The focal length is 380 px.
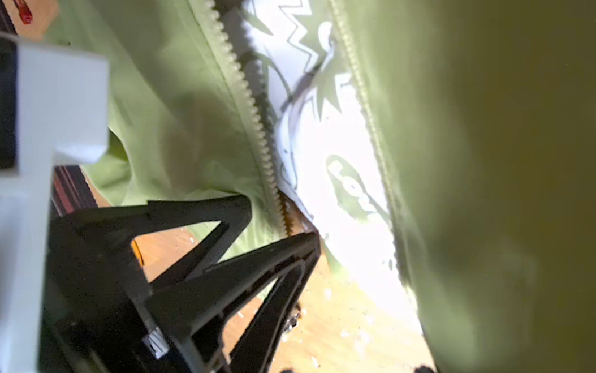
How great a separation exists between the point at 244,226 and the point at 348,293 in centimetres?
6.1

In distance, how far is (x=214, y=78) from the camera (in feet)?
0.499

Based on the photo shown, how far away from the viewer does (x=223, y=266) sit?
13.5 cm

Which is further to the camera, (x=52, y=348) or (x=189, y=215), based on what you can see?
(x=189, y=215)

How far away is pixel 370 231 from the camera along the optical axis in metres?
0.115

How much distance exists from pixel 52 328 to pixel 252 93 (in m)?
0.096

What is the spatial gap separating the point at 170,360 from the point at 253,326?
0.134 ft

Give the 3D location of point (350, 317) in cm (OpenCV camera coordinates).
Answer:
(2.7, 6.0, 18.7)

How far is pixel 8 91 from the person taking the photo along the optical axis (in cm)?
9.1

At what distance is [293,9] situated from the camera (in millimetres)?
120

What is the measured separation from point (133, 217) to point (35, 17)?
0.369 metres

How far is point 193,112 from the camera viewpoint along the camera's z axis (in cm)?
17.2

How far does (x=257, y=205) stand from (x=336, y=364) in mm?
98

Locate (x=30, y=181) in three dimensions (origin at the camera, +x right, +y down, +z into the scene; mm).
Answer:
(-58, -1, 93)

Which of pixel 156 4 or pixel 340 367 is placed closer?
pixel 156 4

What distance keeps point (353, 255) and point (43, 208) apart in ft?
0.281

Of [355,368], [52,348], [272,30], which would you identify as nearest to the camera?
[52,348]

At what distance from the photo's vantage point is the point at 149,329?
120 mm

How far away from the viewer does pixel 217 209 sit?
188 millimetres

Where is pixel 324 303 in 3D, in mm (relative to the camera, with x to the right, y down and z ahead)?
(16, 58, 201)

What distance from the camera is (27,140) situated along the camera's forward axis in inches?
3.64

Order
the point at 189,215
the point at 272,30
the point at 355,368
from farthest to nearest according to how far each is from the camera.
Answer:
1. the point at 355,368
2. the point at 189,215
3. the point at 272,30

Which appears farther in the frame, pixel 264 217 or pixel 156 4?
pixel 264 217
